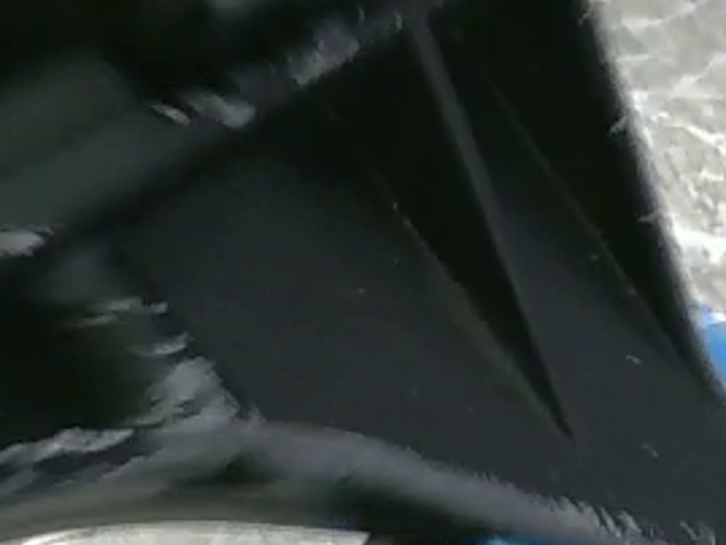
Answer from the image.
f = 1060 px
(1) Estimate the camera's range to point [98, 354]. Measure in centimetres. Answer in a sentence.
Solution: Relative to the camera, point [98, 354] sits at a depth of 8.1cm.
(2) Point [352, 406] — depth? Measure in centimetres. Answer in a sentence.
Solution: The z-distance from the camera to point [352, 406] is 9.4cm.
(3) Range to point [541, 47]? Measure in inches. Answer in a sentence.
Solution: Measured from the camera, point [541, 47] is 4.5in away.
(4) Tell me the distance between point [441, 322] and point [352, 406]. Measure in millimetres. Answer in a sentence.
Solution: The distance separating point [441, 322] and point [352, 406] is roughly 16mm.
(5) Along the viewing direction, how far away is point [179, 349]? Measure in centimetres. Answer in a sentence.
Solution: Looking through the camera, point [179, 349] is about 8.4cm away.
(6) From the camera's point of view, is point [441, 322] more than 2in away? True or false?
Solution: true
